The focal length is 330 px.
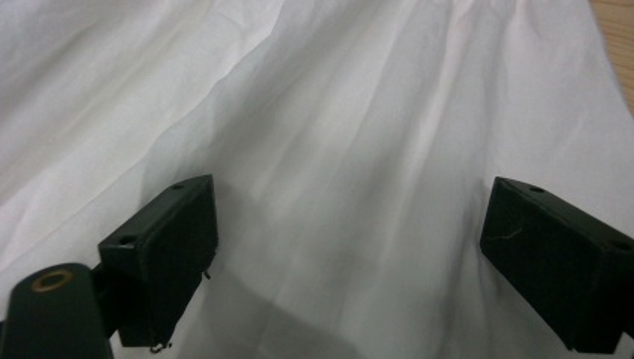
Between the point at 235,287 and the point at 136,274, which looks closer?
the point at 136,274

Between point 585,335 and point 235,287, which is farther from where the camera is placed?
point 235,287

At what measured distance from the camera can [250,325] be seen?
3.55 inches

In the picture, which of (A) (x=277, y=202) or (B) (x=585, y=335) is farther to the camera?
(A) (x=277, y=202)

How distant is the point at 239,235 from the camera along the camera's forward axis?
0.341 ft

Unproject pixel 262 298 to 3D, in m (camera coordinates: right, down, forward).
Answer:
(-0.015, 0.034, 0.093)

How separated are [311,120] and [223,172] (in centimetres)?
4.1

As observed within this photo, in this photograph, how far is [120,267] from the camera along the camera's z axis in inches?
2.52

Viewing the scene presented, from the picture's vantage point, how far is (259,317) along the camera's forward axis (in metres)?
0.09

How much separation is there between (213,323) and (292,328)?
22 millimetres

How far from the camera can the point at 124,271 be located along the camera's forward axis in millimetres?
64

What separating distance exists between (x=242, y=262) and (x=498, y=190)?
0.08 metres

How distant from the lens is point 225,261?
0.10 m

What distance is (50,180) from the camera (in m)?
0.11

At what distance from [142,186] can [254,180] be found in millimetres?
38

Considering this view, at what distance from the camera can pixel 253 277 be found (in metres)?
0.10

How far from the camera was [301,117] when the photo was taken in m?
0.13

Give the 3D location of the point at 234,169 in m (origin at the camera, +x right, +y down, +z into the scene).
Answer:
(-0.030, -0.003, 0.119)

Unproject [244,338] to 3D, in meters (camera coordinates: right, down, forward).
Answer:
(-0.020, 0.044, 0.089)
